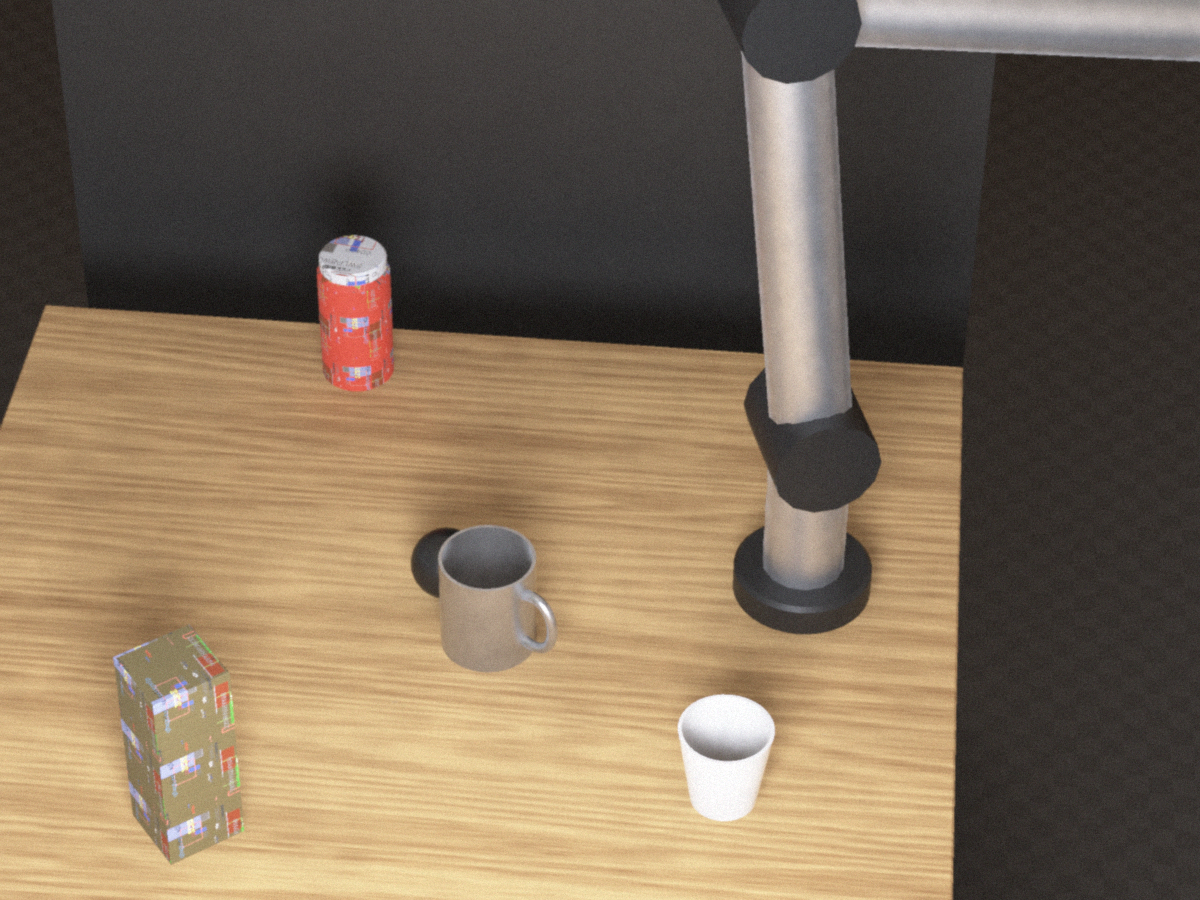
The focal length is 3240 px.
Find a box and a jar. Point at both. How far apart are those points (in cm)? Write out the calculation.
Box: at (179, 743), depth ≈ 268.3 cm
Jar: at (355, 313), depth ≈ 317.6 cm
Difference in the image plane ≈ 39.3 cm
Depth difference = 317.6 - 268.3 = 49.3 cm
Distance = sqrt(difference in the image plane^2 + depth difference^2) = sqrt(39.3^2 + 49.3^2) = 63.0 cm
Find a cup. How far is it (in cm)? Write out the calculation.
Pixel: (725, 754)
Edge pixels: (702, 814), (735, 696)
Apparent span = sqrt((735 - 702)^2 + (814 - 696)^2) = 123 px
Real span ≈ 10.5 cm
Distance from the camera = focal length * real span / apparent span = 3240 * 10.5 / 123 = 276.6 cm
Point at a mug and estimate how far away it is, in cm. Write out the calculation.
Pixel: (491, 599)
Edge pixels: (467, 528), (509, 668)
Apparent span = sqrt((509 - 467)^2 + (668 - 528)^2) = 146 px
Real span ≈ 13.4 cm
Distance from the camera = focal length * real span / apparent span = 3240 * 13.4 / 146 = 297.4 cm
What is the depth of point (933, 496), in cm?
313.5
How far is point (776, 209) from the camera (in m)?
2.696
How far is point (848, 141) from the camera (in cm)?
334.8
